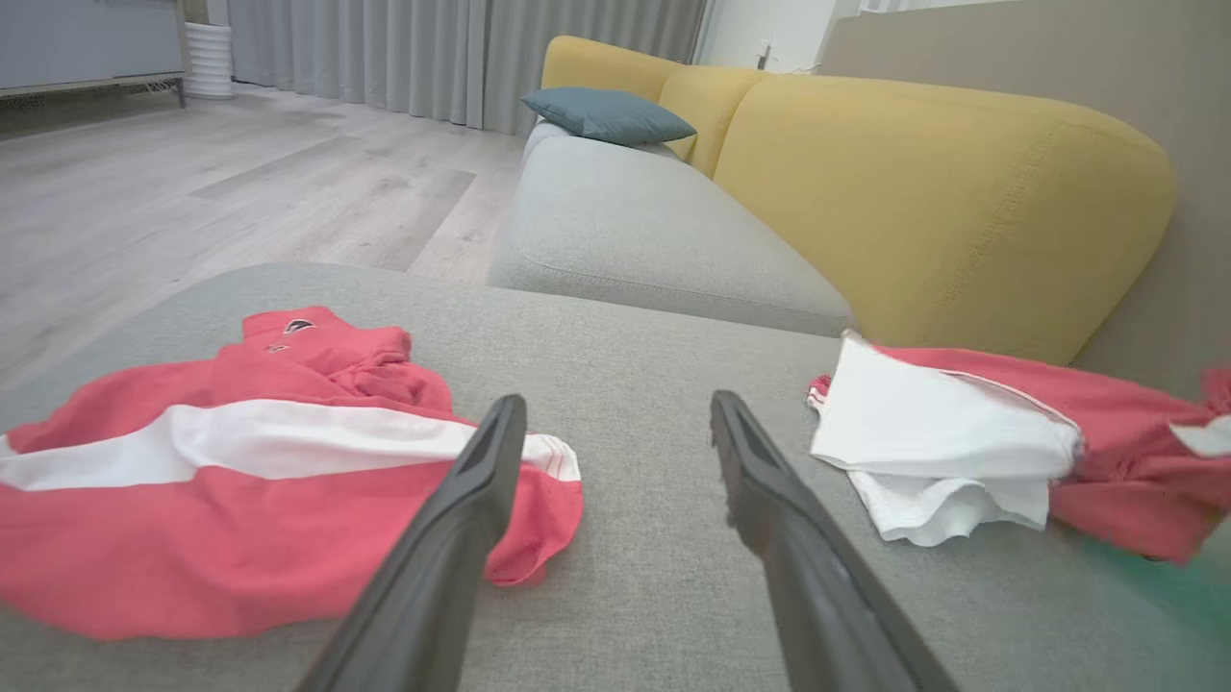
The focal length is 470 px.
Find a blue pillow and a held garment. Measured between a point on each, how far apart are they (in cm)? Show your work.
Blue pillow: pixel (606, 112), depth ≈ 156.0 cm
Held garment: pixel (963, 432), depth ≈ 27.1 cm
Offset in the image plane ≈ 92.2 cm
Depth offset = 156.0 - 27.1 = 128.9 cm
Distance = sqrt(offset in the image plane^2 + depth offset^2) = sqrt(92.2^2 + 128.9^2) = 158.5 cm
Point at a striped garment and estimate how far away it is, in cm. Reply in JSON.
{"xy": [232, 480], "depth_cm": 16.0}
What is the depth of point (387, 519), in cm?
17.3
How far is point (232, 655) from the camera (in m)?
0.155
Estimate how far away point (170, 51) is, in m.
2.023
